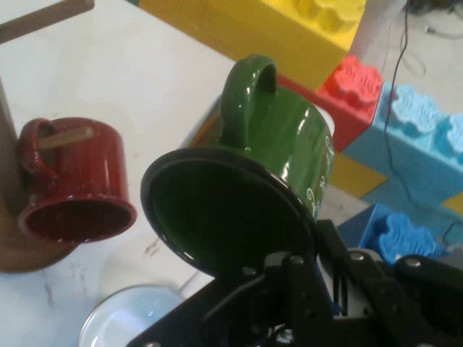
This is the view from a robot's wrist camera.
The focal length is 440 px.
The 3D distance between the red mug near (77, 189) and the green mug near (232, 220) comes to 17.7cm.
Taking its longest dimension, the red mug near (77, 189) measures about 11.7cm.
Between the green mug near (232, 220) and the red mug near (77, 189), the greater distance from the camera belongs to the red mug.
